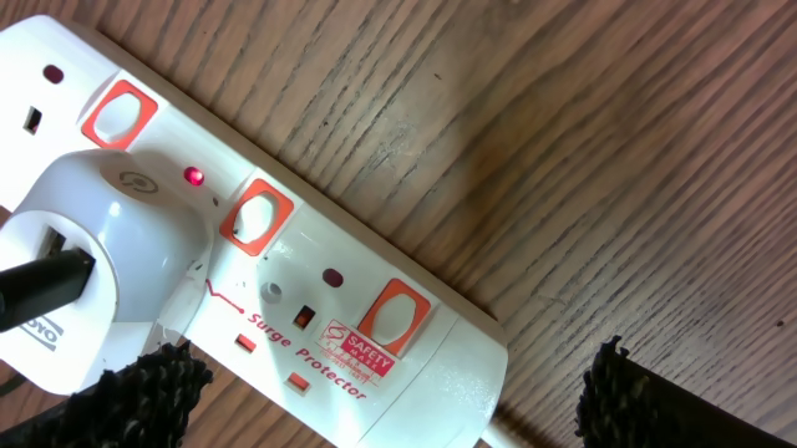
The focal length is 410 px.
Measured left/right from the fingertips, the white adapter at pixel (97, 207) sits 7 cm left.
Counting only the direction the gripper points, the red light at pixel (194, 176) is ahead of the jaw tips by 5 cm.
From the lens, the white adapter at pixel (97, 207) is about 10 cm away.
Getting the TCP in line with the red light at pixel (194, 176) takes 6 cm left and 3 cm up.
